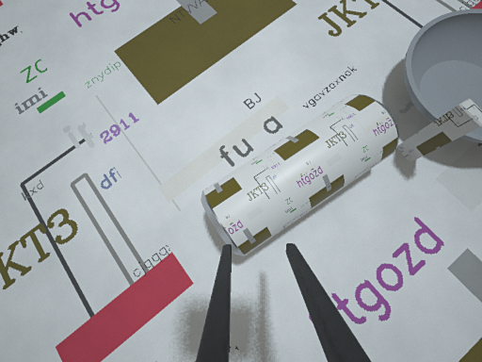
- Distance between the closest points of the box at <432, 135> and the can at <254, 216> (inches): 0.9
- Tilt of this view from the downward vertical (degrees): 15
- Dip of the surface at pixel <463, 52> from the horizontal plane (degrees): 36
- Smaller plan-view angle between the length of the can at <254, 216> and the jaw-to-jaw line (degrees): 32
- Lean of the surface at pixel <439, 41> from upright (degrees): 45
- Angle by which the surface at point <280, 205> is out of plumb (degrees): 58
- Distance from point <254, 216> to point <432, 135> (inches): 5.3
